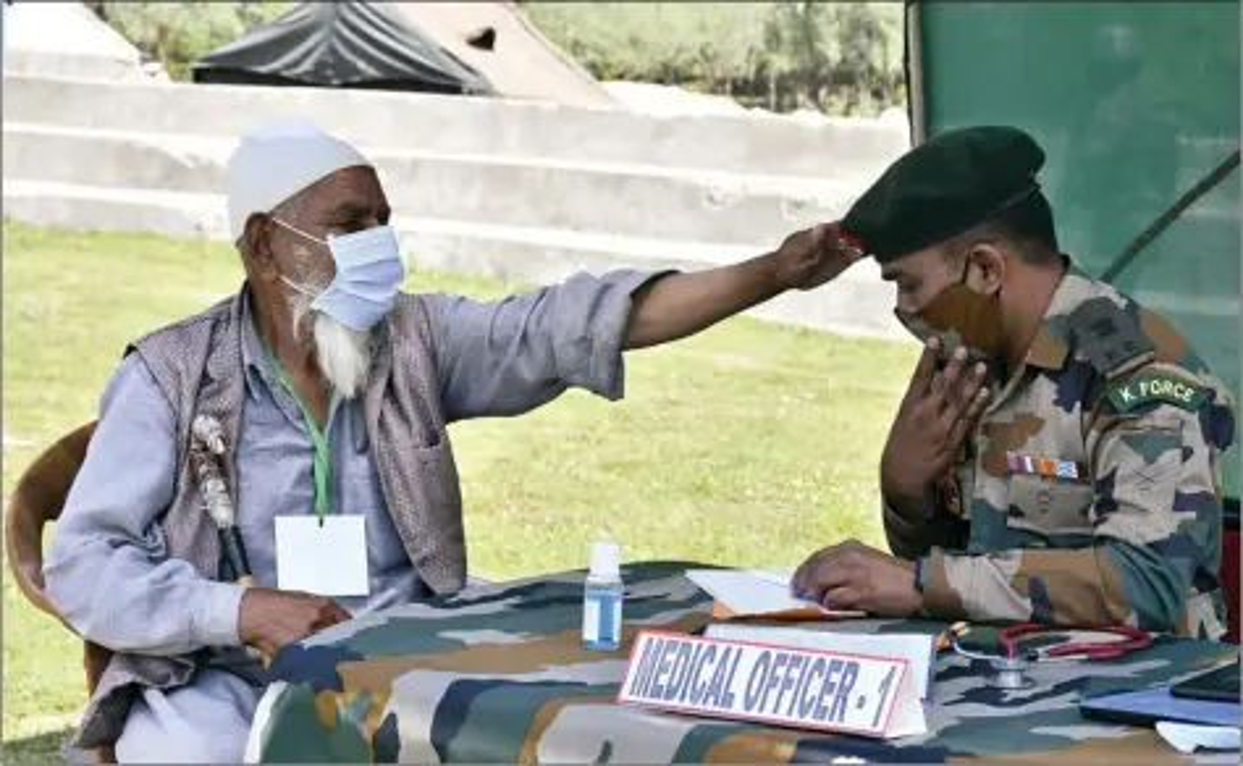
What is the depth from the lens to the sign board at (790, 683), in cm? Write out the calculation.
Opposite edges: (625, 667), (921, 702)
Actual span parallel to the image plane: about 32.9 cm
Span in the image = sqrt((921 - 625)^2 + (702 - 667)^2) = 298 px
Focal length: about 2390 px
Depth = focal length * actual span / span in the image = 2390 * 32.9 / 298 = 263.9 cm
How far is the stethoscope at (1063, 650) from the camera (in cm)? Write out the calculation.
Opposite edges: (937, 642), (1153, 642)
Actual span parallel to the image plane: about 27.2 cm
Span in the image = 1153 - 937 = 216 px
Depth = focal length * actual span / span in the image = 2390 * 27.2 / 216 = 301.0 cm
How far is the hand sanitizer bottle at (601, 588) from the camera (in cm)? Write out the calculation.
Opposite edges: (605, 540), (600, 650)
Actual span parallel to the image plane: about 14.3 cm
Span in the image = sqrt((605 - 600)^2 + (650 - 540)^2) = 110 px
Depth = focal length * actual span / span in the image = 2390 * 14.3 / 110 = 310.7 cm
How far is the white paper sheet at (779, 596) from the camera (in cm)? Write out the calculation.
Opposite edges: (686, 571), (864, 614)
Actual span parallel to the image plane: about 25.8 cm
Span in the image = sqrt((864 - 686)^2 + (614 - 571)^2) = 183 px
Depth = focal length * actual span / span in the image = 2390 * 25.8 / 183 = 337.0 cm
